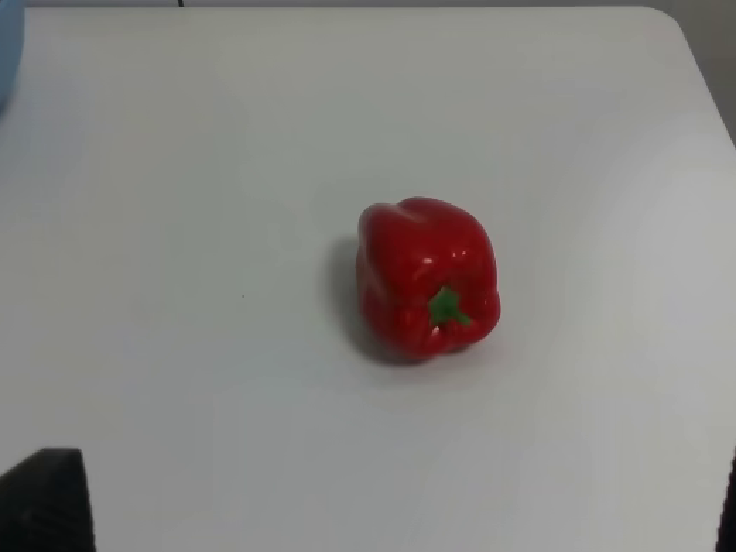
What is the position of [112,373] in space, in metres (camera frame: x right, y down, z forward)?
(-0.131, 0.050, 0.441)

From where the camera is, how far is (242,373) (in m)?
0.444

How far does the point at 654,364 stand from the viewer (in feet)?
1.484

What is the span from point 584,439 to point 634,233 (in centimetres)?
15.3

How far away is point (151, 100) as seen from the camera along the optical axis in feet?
1.921

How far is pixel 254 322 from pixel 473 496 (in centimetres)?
15.1

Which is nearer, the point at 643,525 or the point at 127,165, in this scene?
the point at 643,525

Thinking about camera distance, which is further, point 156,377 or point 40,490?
point 156,377

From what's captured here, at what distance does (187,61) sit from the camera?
615 millimetres

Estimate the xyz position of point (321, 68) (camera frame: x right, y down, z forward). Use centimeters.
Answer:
(-3.3, -14.8, 61.6)

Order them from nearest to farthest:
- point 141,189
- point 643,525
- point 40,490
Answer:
point 40,490 → point 643,525 → point 141,189

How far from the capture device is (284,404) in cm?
43.2

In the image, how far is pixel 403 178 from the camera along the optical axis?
544mm

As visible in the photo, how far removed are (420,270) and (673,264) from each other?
173 mm

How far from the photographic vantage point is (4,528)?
0.306ft

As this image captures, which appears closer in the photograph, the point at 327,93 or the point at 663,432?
the point at 663,432

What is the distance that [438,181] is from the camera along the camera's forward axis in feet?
1.783

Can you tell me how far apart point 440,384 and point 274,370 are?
8.7cm

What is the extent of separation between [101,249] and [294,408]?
0.512 ft

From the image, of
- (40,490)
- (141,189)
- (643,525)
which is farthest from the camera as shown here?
(141,189)

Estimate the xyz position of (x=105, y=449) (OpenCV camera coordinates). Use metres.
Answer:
(-0.126, 0.083, 0.413)

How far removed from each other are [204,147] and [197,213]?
60 millimetres

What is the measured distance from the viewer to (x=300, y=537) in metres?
0.387
